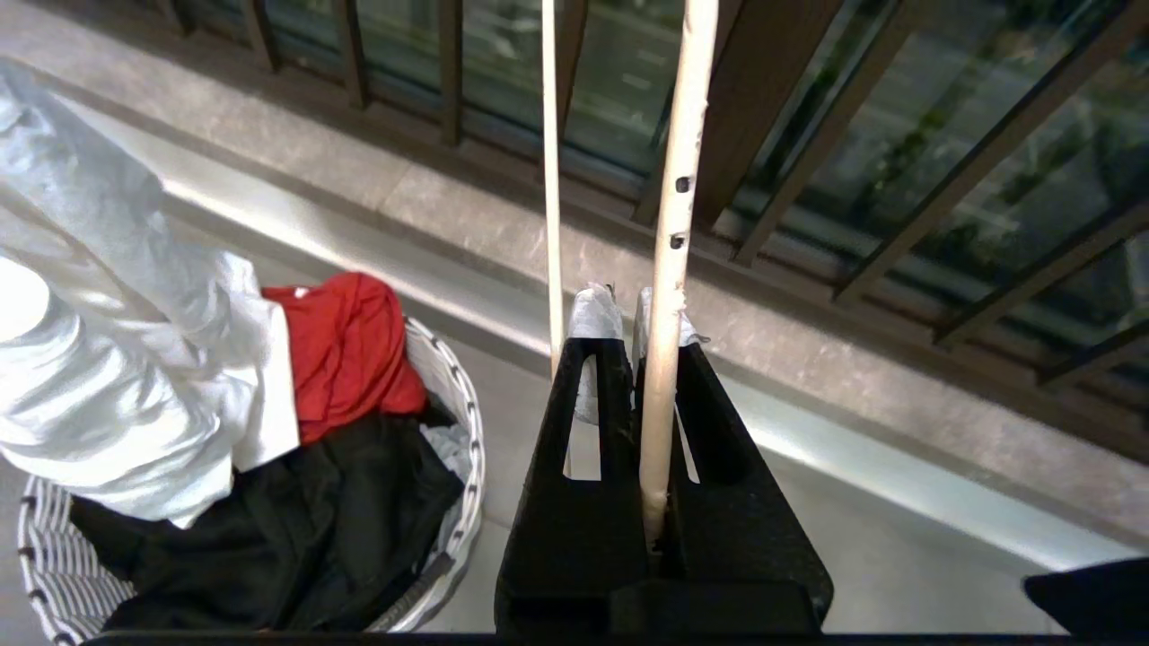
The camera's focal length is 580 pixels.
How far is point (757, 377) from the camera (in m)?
0.69
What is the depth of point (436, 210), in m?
0.73
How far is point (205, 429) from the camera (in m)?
0.40
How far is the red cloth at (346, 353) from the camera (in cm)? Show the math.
True size ≈ 13.0 cm
Edges: (328, 281), (362, 414)
Size in the image = sqrt((362 - 328)^2 + (414 - 281)^2) = 137 px
Distance = focal length * true size / size in the image = 580 * 13.0 / 137 = 55.0 cm
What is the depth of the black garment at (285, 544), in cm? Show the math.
True size ≈ 28.2 cm
Edges: (135, 587), (458, 496)
Size in the image = sqrt((458 - 135)^2 + (587 - 496)^2) = 336 px
Distance = focal length * true size / size in the image = 580 * 28.2 / 336 = 48.7 cm
